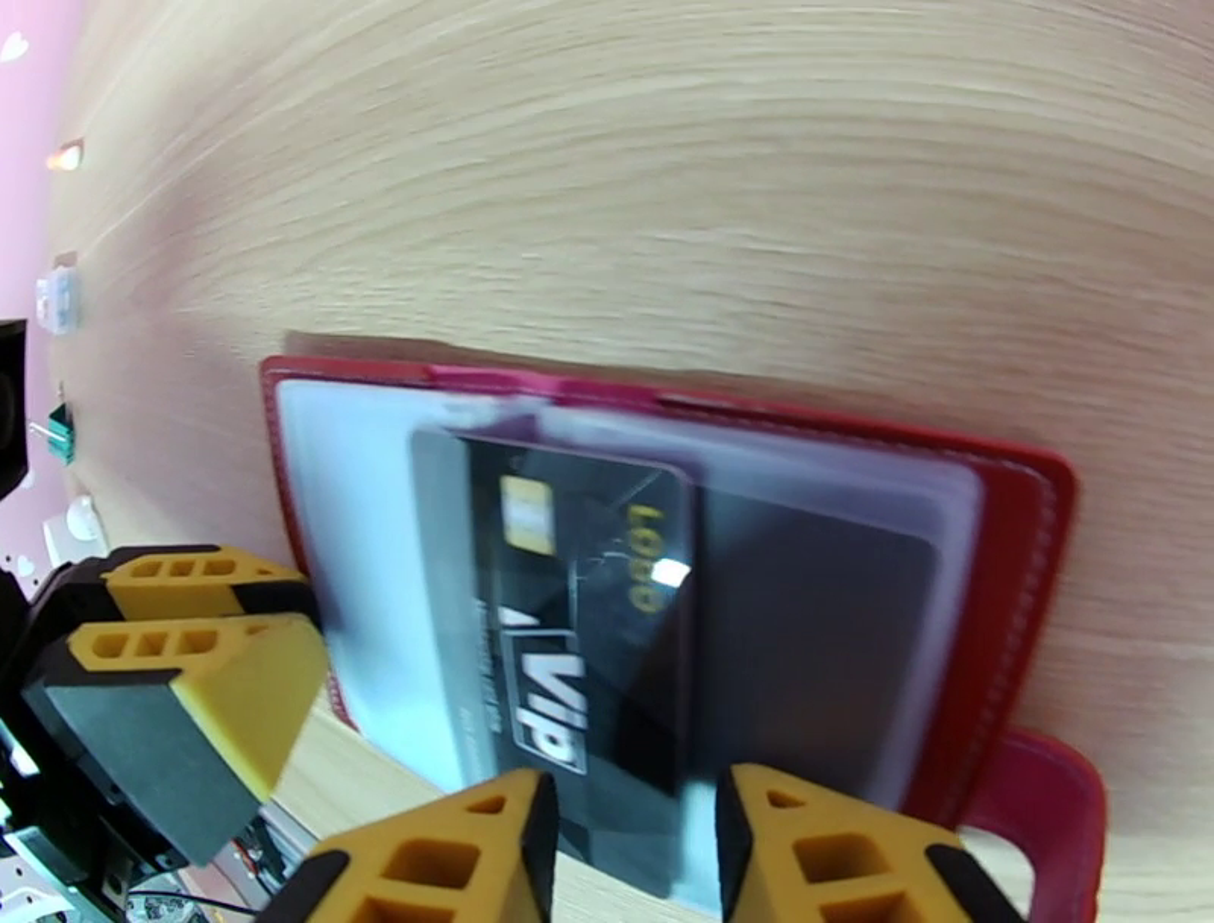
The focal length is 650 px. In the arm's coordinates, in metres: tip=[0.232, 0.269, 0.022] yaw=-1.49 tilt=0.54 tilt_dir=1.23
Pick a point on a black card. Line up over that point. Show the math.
Black card: at (584, 639)
Going straight down, the gripper lands at: (656, 778)
Error right in the picture ≈ -0.012 m
Error up in the picture ≈ 0.023 m
Picture right, in the arm's axes = (cos(yaw), sin(yaw)) = (cos(-1.49), sin(-1.49)) = (0.081, -0.997)
Picture up, in the arm's axes = (-sin(yaw), cos(yaw)) = (0.997, 0.081)
Move = error right × picture right + error up × picture up = -0.012 × (0.081, -0.997) + 0.023 × (0.997, 0.081) = (0.022, 0.014) m
Goal = tip + move = (0.232, 0.269) + (0.022, 0.014) = (0.254, 0.283) m
Length of the move = √(0.022² + 0.014²) = 0.026 m
Lined up before moving (within 0.02 m)? 0.026 ≥ 0.02, so no
